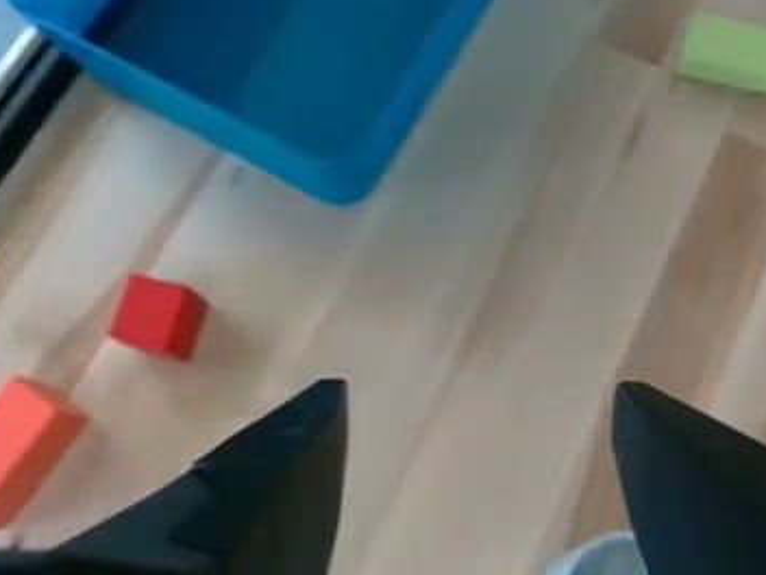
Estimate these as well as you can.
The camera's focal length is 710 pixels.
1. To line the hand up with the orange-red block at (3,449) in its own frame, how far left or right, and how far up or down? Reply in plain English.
The sideways and vertical offset from the gripper's axis to the orange-red block at (3,449) is 18.8 cm to the left and 10.5 cm down.
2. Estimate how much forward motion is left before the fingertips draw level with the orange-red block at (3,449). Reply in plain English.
For the fingertips to be even with the orange-red block at (3,449), the arm must advance 15.4 cm.
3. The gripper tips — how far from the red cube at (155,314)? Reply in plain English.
The red cube at (155,314) is located 23.7 cm from the end effector's fingertips.
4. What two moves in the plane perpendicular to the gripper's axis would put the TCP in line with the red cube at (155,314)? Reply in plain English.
In the gripper's own frame, pointing the fingers straight at the red cube at (155,314) calls for a shift of 13.1 cm to the left and 5.8 cm down.
